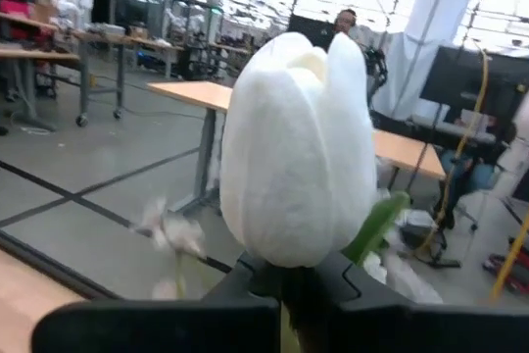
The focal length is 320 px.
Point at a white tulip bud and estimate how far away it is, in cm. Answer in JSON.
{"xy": [298, 147], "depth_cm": 7.0}
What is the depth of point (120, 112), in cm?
393.0
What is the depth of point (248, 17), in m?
4.774
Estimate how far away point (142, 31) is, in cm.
471.7
